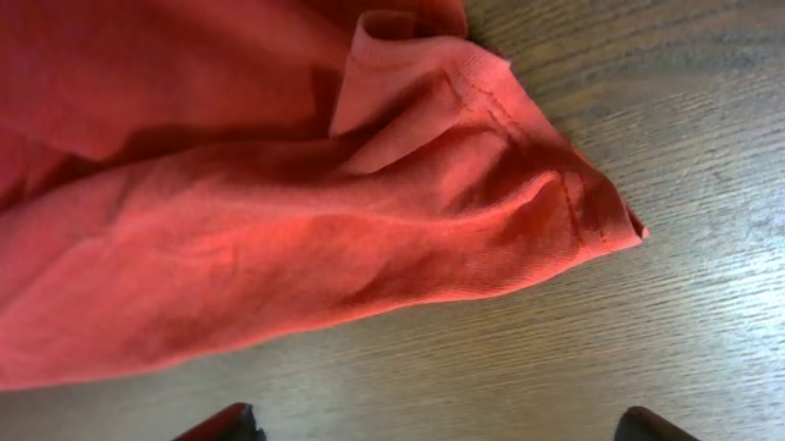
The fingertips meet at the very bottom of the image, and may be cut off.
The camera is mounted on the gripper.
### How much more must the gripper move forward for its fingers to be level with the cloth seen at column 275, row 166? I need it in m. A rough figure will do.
0.08 meters

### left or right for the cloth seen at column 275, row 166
left

